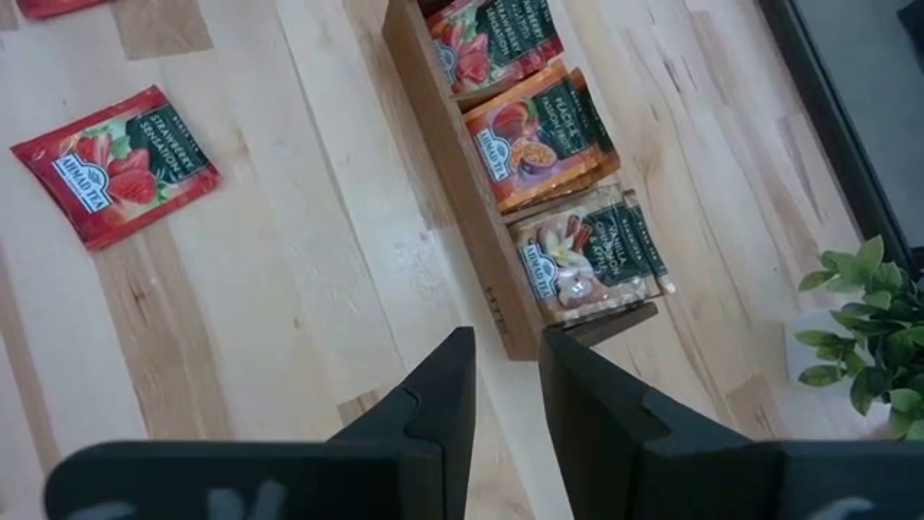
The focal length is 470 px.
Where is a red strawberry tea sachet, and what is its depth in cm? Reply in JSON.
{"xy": [120, 165], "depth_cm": 24.9}
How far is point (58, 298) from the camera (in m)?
0.23
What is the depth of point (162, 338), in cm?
24.4
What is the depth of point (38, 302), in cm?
23.0
